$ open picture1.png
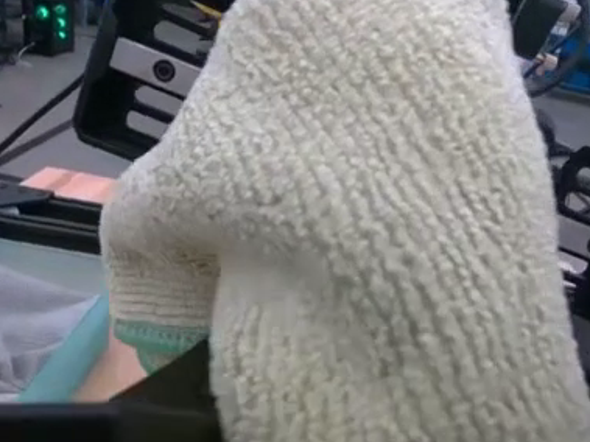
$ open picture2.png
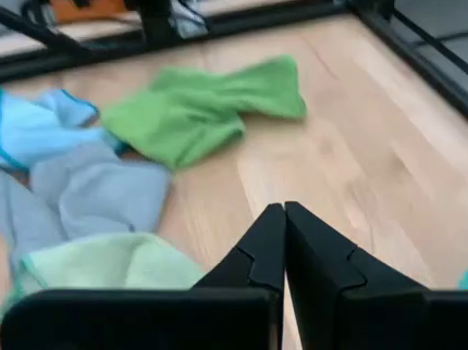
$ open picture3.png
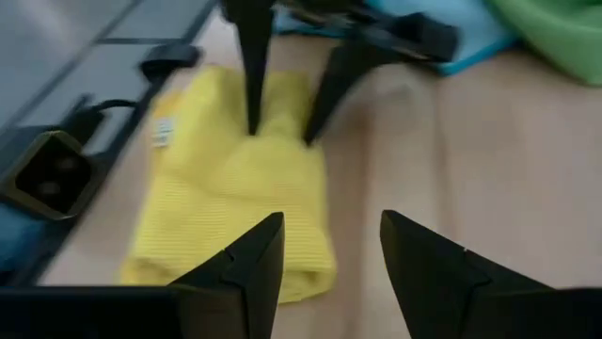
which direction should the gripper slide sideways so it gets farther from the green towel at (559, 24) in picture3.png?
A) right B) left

B

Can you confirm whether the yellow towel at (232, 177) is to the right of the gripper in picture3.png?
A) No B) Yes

A

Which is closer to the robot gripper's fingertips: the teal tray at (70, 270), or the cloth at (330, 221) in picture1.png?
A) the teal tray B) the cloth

B

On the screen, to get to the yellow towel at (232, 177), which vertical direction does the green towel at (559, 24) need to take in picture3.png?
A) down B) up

A

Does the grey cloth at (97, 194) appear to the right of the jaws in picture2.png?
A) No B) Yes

A

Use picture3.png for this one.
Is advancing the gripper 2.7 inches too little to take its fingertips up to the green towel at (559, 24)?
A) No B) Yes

B

